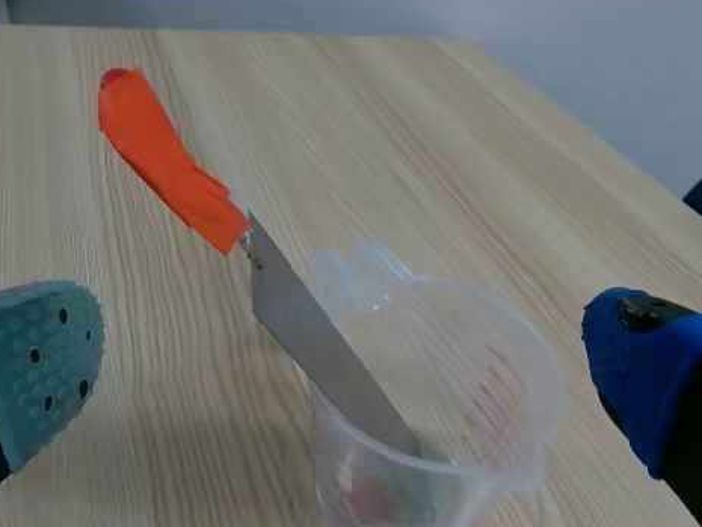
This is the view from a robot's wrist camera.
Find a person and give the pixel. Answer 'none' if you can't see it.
none
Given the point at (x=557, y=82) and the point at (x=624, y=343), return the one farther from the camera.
The point at (x=557, y=82).
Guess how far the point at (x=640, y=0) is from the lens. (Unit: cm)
67.8 cm.
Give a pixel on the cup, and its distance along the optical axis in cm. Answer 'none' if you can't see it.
(x=426, y=441), 27.6 cm
